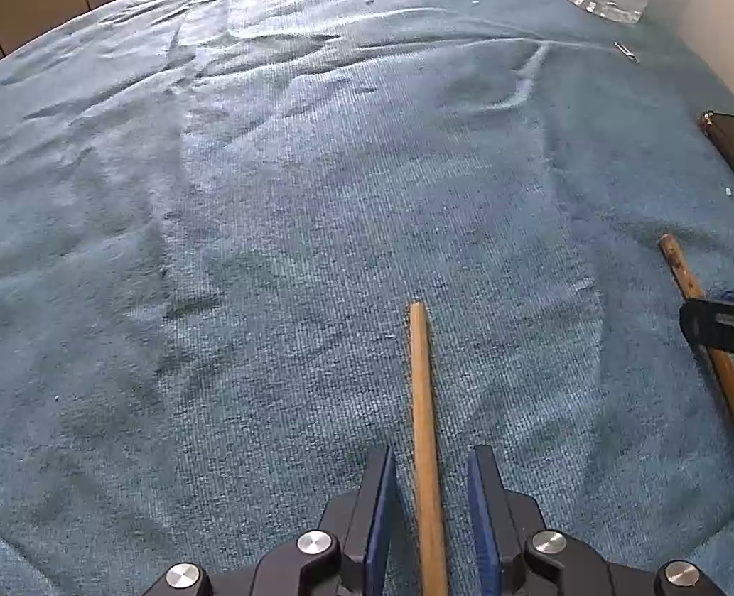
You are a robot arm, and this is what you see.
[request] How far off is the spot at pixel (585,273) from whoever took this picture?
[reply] ~15.3 centimeters.
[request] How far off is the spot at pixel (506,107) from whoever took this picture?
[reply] ~19.8 centimeters.
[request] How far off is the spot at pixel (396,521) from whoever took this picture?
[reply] ~11.5 centimeters.
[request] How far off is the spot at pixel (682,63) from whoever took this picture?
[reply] ~24.7 centimeters.
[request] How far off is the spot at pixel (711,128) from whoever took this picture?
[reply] ~20.0 centimeters.
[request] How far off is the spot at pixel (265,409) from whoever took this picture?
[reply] ~13.2 centimeters.
